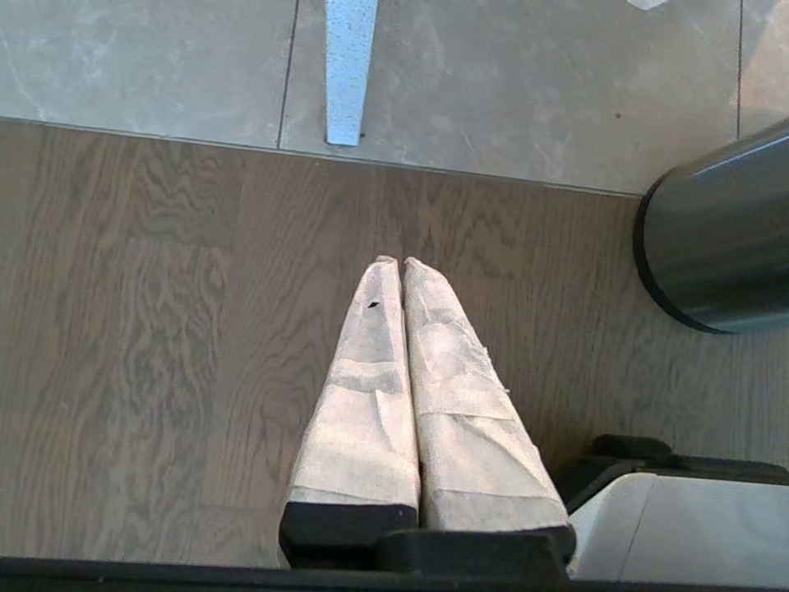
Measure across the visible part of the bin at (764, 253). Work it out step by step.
Real span ≈ 21.5 cm
Opposite edges: (750, 136), (773, 325)
Span in pixels = √((773 − 750)² + (325 − 136)²) = 190 px
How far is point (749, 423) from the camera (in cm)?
67.7
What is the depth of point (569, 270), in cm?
68.8
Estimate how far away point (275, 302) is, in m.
0.669
